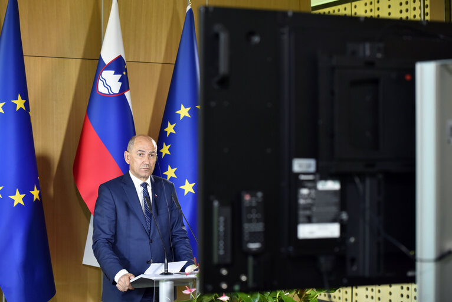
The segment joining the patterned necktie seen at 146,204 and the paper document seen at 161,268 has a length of 64 centimeters.
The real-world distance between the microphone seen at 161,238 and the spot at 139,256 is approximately 63 centimeters.
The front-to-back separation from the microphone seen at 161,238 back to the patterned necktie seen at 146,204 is 68 centimeters.
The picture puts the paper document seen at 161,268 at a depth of 411 centimeters.
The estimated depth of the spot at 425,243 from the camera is 259 centimeters.
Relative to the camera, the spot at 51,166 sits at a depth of 542 centimeters.
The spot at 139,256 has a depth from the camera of 457 centimeters.
